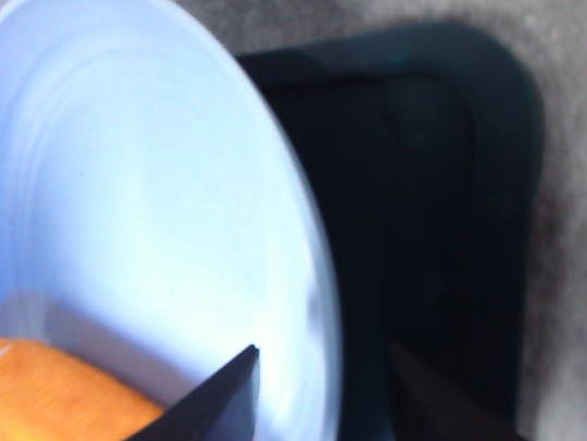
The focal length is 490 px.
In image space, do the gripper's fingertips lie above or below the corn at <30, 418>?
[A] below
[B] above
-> [B] above
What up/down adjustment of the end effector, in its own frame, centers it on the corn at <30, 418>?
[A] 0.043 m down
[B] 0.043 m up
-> [A] 0.043 m down
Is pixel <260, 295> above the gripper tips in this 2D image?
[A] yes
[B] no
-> [A] yes
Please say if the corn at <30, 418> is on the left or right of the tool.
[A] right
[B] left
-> [B] left
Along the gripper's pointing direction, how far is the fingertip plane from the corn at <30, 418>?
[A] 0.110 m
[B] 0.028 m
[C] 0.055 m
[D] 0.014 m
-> [B] 0.028 m
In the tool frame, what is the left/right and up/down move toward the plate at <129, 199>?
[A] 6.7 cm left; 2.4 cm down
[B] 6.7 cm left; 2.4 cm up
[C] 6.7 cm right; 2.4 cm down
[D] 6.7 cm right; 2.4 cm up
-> [B] 6.7 cm left; 2.4 cm up
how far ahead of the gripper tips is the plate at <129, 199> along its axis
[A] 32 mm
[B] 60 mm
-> [B] 60 mm
